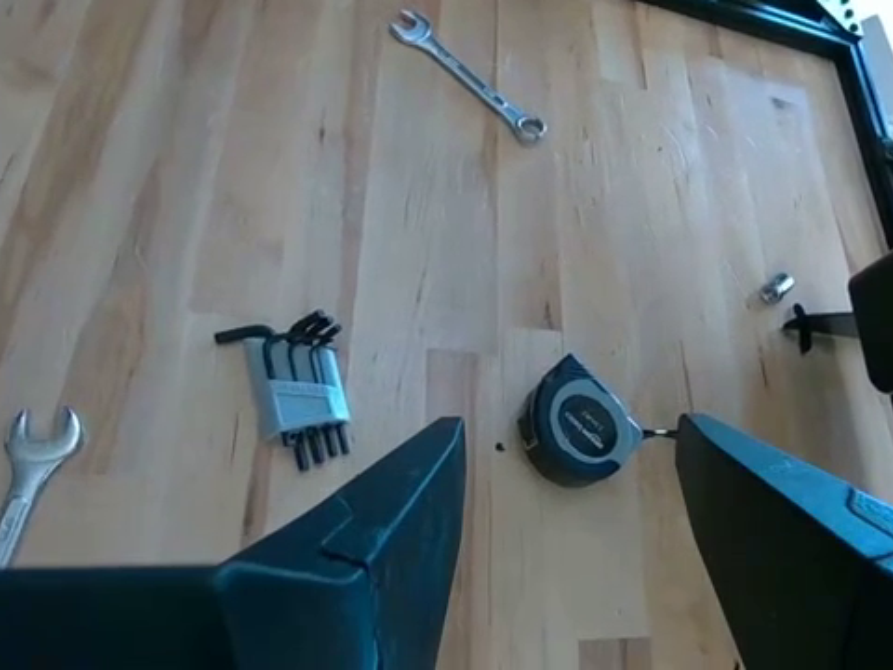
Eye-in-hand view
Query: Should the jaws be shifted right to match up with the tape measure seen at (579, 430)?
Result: Yes.
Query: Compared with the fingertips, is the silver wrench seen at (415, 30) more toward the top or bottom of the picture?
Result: Top.
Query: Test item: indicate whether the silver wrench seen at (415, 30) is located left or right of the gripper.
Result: left
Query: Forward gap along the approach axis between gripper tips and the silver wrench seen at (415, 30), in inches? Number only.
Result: 15.8
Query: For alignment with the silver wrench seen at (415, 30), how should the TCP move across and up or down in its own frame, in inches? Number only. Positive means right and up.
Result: (-3.5, 4.4)
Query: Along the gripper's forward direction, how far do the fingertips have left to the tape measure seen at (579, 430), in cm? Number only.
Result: 19.6
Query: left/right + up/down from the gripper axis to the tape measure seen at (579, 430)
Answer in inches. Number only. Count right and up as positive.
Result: (0.9, -4.3)
